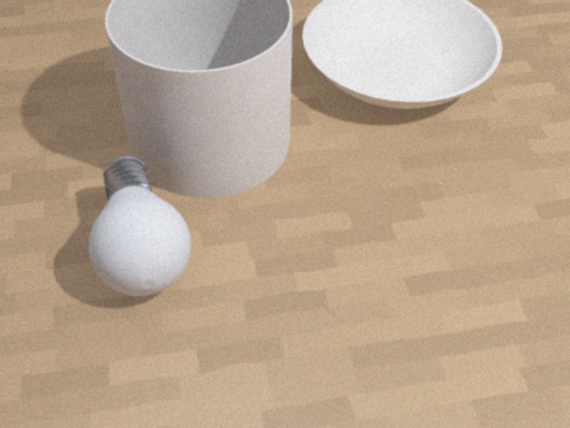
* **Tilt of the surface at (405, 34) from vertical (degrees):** 64
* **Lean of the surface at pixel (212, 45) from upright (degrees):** 0
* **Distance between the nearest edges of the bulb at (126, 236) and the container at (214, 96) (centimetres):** 1
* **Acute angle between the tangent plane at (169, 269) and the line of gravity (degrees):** 8
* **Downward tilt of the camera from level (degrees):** 49
